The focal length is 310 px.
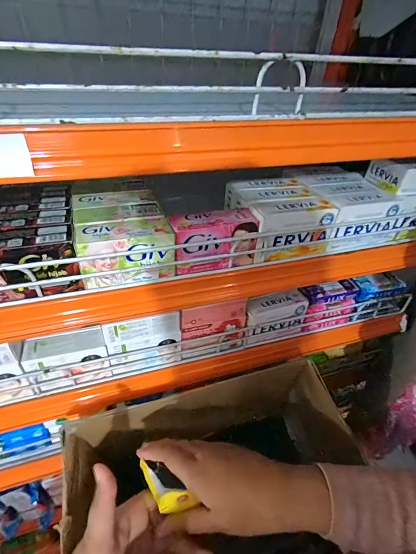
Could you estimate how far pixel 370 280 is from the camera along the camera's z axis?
1.609ft

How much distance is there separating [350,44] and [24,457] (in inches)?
34.23

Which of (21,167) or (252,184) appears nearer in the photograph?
(21,167)

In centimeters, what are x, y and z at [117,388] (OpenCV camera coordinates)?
(-12.1, 14.9, 40.5)

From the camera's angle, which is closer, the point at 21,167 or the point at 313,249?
the point at 21,167

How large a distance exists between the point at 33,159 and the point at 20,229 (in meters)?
0.094

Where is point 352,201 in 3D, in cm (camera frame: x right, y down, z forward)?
(16.7, -8.6, 36.7)

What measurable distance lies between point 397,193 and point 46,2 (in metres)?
0.574

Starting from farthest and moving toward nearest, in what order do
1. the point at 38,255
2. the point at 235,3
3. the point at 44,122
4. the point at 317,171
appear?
the point at 235,3 → the point at 317,171 → the point at 38,255 → the point at 44,122

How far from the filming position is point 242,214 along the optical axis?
34.2cm

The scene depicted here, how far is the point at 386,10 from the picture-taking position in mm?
506

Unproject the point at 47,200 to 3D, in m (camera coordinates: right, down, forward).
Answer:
(-0.175, -0.083, 0.342)

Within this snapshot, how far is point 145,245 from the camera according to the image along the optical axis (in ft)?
0.984

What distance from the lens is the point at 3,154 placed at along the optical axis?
0.711 ft

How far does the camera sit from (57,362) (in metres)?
0.359

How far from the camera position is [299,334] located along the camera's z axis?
48.9 centimetres

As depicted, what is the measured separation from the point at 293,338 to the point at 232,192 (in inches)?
9.80

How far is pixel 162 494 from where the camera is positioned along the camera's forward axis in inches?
11.04

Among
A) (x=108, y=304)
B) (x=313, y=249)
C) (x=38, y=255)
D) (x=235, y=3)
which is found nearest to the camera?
(x=38, y=255)

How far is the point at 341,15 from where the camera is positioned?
566mm

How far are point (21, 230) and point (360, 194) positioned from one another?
37.5cm

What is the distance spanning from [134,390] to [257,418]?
0.208 metres

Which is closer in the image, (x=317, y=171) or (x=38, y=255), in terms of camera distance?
(x=38, y=255)
